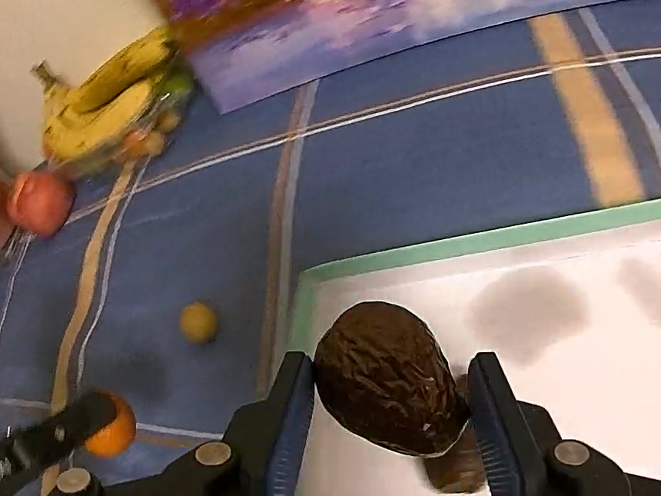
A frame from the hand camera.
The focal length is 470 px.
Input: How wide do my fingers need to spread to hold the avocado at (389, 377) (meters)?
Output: About 0.033 meters across.
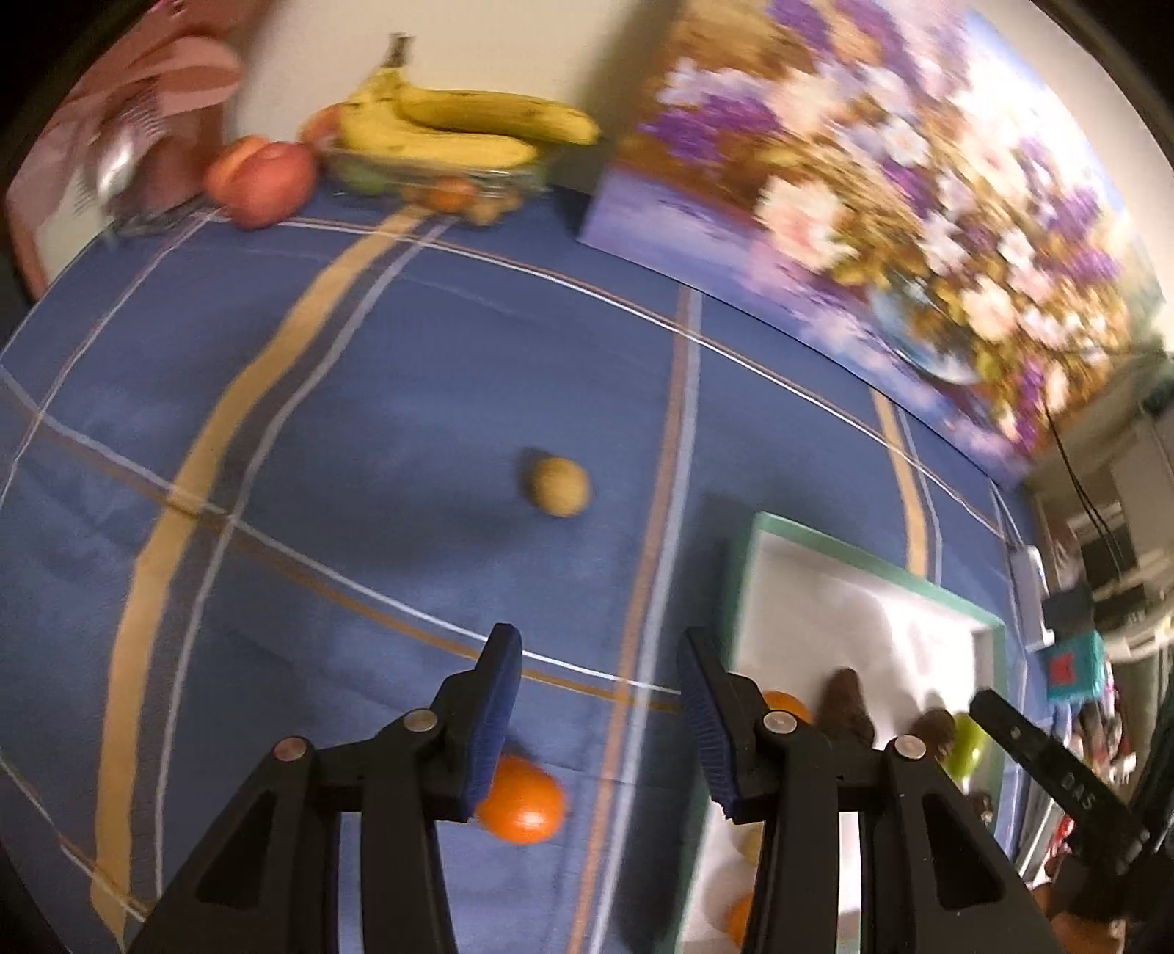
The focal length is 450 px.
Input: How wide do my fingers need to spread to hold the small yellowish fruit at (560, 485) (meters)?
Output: About 0.028 meters across.
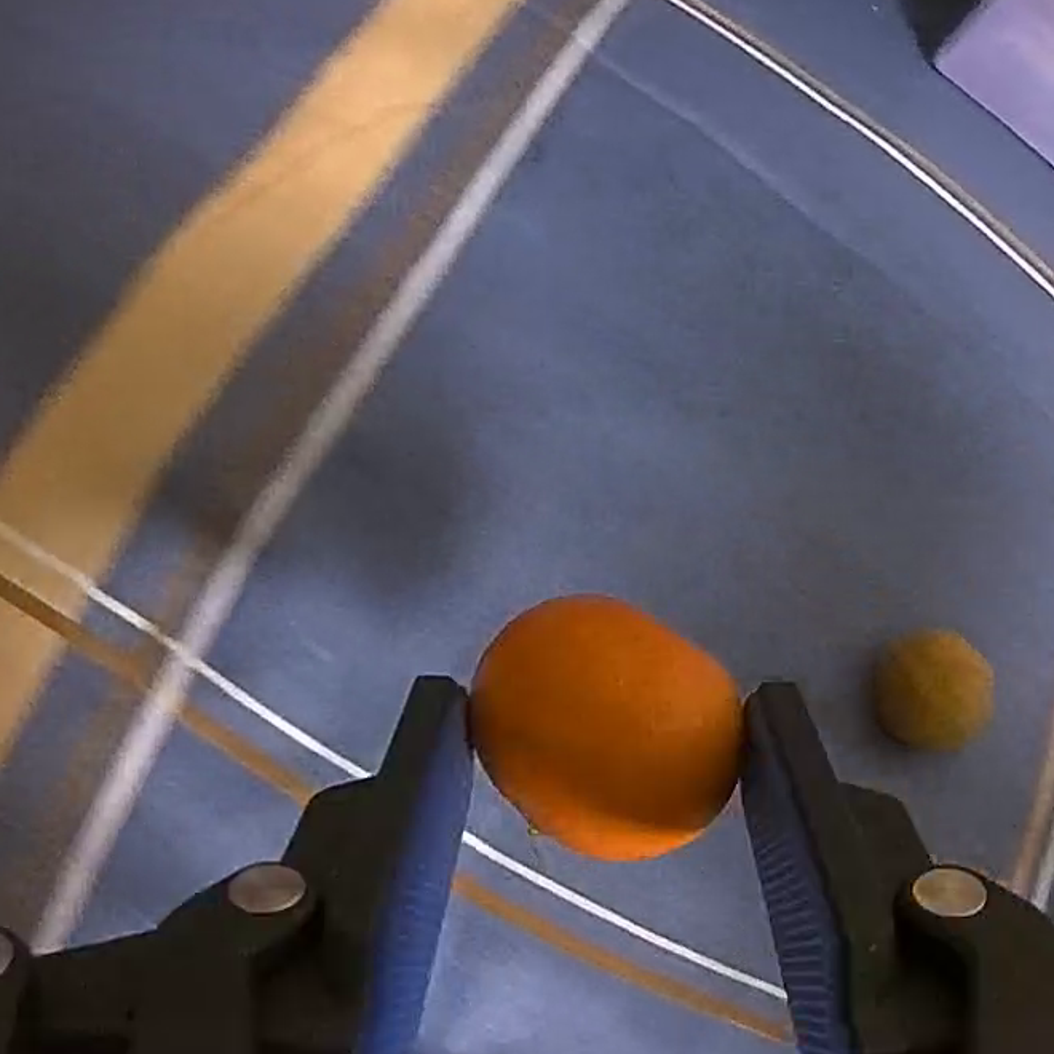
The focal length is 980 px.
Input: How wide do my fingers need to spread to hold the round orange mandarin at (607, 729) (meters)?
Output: About 0.034 meters across.
